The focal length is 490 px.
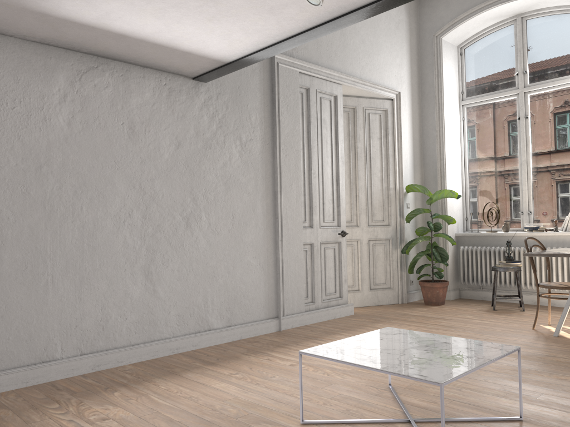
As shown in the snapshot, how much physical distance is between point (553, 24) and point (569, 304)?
398 centimetres

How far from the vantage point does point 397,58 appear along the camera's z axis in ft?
22.6

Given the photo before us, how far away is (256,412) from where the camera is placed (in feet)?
9.40

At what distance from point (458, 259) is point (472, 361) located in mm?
5034

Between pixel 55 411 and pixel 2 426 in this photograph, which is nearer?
pixel 2 426

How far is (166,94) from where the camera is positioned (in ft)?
14.2

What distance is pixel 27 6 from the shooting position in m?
3.02

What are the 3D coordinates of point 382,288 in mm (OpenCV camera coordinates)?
(1314, 955, 6676)

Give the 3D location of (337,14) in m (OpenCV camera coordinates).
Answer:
(0.34, -1.34, 3.24)

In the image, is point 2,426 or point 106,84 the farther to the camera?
point 106,84

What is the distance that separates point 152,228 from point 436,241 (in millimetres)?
4429

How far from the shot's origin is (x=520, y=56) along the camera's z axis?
673 centimetres

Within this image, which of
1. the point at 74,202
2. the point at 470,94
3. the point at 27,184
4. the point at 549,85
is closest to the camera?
the point at 27,184

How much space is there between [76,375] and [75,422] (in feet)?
3.26

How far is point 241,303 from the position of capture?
4.84m

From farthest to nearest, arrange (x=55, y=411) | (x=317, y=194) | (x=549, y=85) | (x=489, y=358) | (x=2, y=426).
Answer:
(x=549, y=85) > (x=317, y=194) > (x=55, y=411) > (x=2, y=426) > (x=489, y=358)

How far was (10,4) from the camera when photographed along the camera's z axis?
2.99 meters

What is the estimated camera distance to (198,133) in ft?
14.9

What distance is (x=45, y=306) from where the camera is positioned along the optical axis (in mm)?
3580

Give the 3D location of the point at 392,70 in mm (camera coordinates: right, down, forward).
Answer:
(1486, -2028, 6809)

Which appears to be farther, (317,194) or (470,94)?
(470,94)

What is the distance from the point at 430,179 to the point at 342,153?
186 cm

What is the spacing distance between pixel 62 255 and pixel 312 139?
3035 mm
